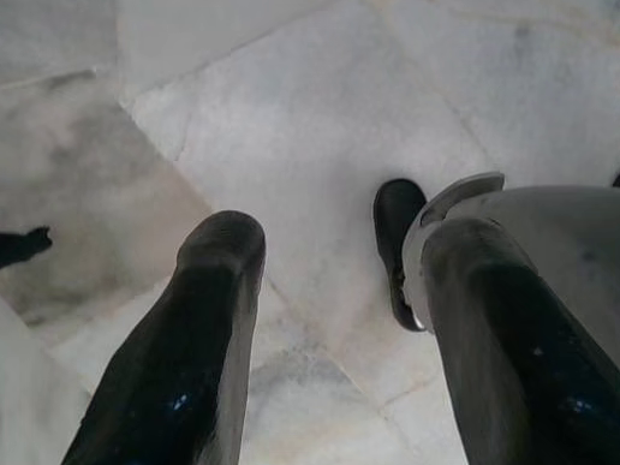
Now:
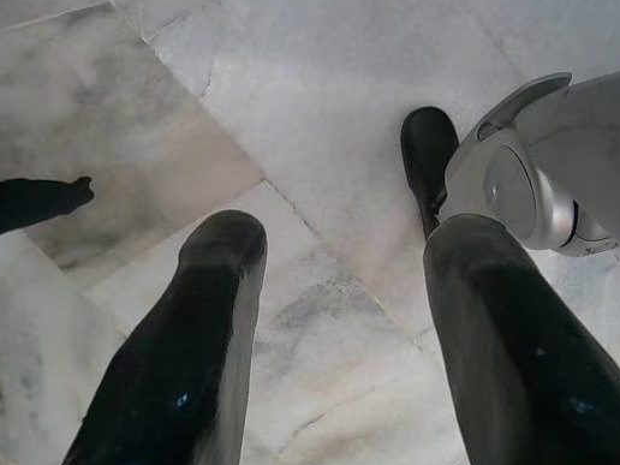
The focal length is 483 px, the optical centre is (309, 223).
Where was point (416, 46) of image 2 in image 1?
[385, 121]
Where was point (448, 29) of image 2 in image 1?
[416, 106]
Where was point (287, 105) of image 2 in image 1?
[258, 172]
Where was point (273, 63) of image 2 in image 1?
[246, 132]
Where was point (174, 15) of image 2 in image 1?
[152, 83]
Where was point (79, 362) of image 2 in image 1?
[40, 420]
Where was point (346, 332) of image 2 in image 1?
[311, 400]
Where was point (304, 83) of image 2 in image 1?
[275, 152]
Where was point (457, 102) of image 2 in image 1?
[425, 176]
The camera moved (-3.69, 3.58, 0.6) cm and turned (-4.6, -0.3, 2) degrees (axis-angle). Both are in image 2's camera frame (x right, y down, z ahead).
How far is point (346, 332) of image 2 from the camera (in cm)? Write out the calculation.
In image 1: (311, 400)
Lens distortion: small
With the camera's turn undone = (311, 400) rotated by (4.6, 0.3, -2) degrees = (319, 357)
Shift in x = 319 - 346 = -27 px
Pixels from centre = 319 - 309 = 10 px
Depth = (focal length * move right - pixels from centre * move ahead) / shift = (483 * (-3.69) - 10 * 0.6) / (-27) = (-1782.27 - 6) / (-27) = -1788.27 / (-27) = 66.2 cm
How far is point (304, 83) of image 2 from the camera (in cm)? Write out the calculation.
In image 1: (275, 152)
Lens distortion: small
With the camera's turn undone = (275, 152) rotated by (4.6, 0.3, -2) degrees = (274, 113)
Shift in x = 274 - 304 = -30 px
Pixels from centre = 274 - 309 = -35 px
Depth = (focal length * move right - pixels from centre * move ahead) / shift = (483 * (-3.69) - (-35) * 0.6) / (-30) = (-1782.27 - (-21)) / (-30) = -1761.27 / (-30) = 58.7 cm
